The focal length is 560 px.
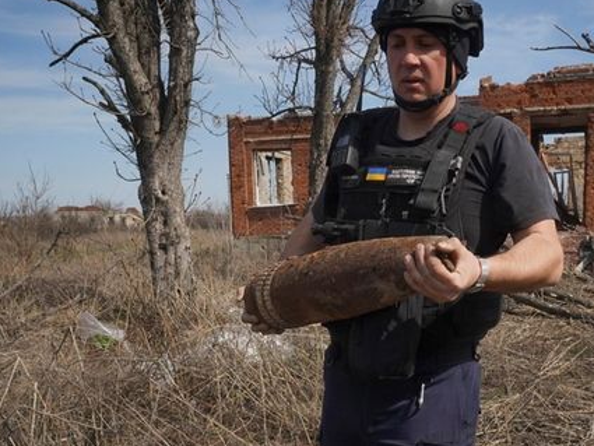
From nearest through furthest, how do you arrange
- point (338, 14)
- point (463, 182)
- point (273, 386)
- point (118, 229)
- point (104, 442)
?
1. point (463, 182)
2. point (104, 442)
3. point (273, 386)
4. point (338, 14)
5. point (118, 229)

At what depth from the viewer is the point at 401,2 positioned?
146cm

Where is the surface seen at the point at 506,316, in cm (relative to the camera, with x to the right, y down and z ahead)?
(226, 101, 578)

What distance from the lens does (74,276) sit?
9118 millimetres

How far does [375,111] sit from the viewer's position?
168 centimetres

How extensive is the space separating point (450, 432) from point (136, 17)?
6.78 m

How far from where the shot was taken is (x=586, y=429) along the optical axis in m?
3.11

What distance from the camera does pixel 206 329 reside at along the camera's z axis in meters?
4.51

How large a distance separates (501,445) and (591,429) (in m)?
0.57

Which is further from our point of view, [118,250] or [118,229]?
[118,229]

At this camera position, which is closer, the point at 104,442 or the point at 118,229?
the point at 104,442

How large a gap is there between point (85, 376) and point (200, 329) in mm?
1476

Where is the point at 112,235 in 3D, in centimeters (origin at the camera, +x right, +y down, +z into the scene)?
(-521, 38, 1746)

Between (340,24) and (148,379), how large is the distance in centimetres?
636

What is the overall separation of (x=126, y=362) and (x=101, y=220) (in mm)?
26032

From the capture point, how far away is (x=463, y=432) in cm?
131

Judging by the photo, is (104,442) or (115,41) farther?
(115,41)

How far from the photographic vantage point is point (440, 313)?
1322 mm

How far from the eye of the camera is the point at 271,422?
3.42 m

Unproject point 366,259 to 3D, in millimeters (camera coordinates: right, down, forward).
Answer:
(156, 80, 1231)

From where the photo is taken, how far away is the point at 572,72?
1208 cm

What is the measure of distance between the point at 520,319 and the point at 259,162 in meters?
14.1

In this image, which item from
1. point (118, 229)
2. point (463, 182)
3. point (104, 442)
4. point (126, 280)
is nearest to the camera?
point (463, 182)
